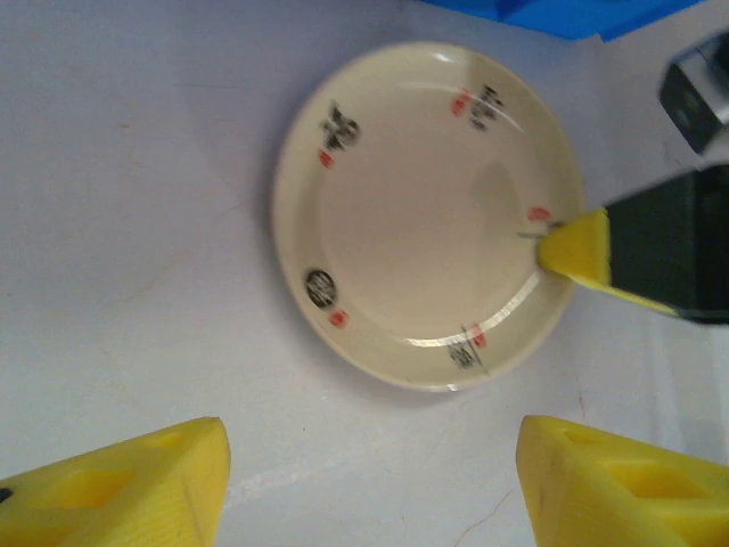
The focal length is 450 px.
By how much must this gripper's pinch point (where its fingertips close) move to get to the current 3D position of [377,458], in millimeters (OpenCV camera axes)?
(4, 50, 112)

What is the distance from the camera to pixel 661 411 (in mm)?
335

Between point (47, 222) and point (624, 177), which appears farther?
point (624, 177)

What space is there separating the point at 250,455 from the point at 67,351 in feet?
0.25

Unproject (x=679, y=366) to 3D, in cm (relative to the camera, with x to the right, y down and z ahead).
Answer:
(24.9, 7.4, 35.1)

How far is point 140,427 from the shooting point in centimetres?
15.5

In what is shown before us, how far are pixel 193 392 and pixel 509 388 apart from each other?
170mm

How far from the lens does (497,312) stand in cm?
22.8

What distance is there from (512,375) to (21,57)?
25.5 cm

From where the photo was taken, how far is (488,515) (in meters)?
0.24

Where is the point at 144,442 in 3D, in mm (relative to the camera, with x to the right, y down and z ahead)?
(-39, 30, 79)

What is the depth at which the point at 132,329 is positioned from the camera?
0.508 ft

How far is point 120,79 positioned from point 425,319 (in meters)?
0.16

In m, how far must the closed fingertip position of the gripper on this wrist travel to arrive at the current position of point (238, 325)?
0.10

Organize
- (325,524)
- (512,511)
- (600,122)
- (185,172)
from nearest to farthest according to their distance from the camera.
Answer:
1. (185,172)
2. (325,524)
3. (512,511)
4. (600,122)

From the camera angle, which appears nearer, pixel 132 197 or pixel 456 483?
pixel 132 197

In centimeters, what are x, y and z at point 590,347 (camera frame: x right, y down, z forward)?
(14.7, 4.8, 29.1)

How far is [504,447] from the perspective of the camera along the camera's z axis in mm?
248

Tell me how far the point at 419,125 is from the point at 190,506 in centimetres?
18.9

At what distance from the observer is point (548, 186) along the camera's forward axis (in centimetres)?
24.2

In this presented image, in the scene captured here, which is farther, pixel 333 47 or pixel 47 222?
pixel 333 47

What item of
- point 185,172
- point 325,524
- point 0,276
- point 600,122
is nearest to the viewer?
point 0,276

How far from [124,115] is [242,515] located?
6.07 inches

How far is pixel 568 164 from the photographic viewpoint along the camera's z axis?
9.20 inches

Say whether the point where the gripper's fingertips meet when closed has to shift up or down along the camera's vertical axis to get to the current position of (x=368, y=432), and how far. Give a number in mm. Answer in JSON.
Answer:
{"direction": "down", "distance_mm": 38}

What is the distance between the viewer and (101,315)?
5.91 inches

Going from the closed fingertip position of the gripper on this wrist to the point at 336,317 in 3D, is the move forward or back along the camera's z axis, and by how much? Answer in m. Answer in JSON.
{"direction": "forward", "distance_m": 0.096}
